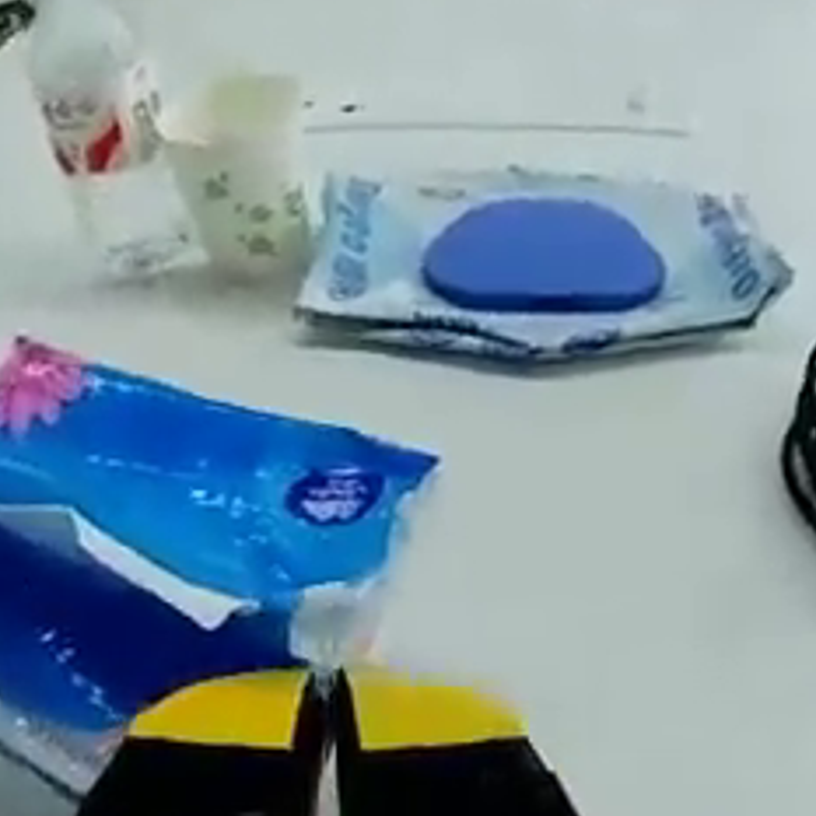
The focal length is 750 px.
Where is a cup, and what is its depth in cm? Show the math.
Location: (236, 138)
Opposite edges: (228, 79), (243, 274)
Size in pixels = √((243 - 228)² + (274 - 79)²) = 196 px
Real size ≈ 8.8 cm
Distance = focal length × real size / size in pixels = 750 × 8.8 / 196 = 33.7 cm
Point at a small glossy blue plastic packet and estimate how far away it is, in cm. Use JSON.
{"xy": [222, 506], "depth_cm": 16.3}
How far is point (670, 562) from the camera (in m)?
0.190
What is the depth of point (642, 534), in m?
0.199
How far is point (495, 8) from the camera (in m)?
0.576
